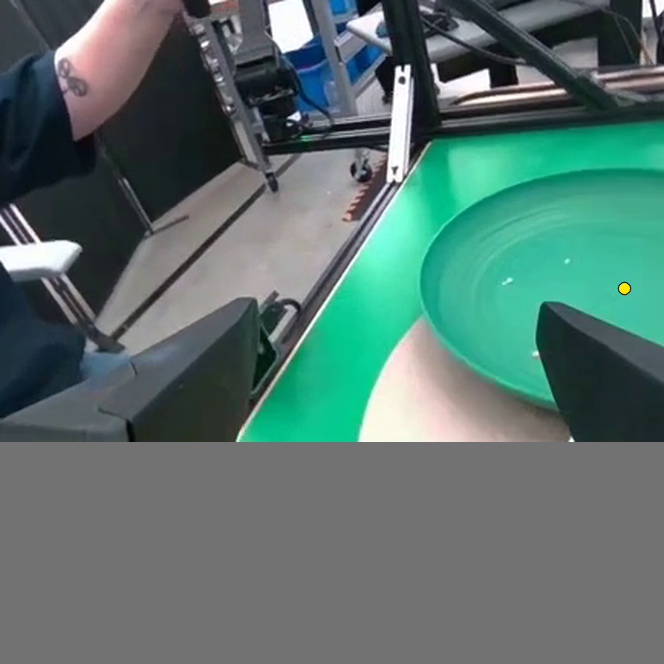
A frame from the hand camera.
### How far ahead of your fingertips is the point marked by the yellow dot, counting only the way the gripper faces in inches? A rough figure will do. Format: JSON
{"estimate_in": 9}

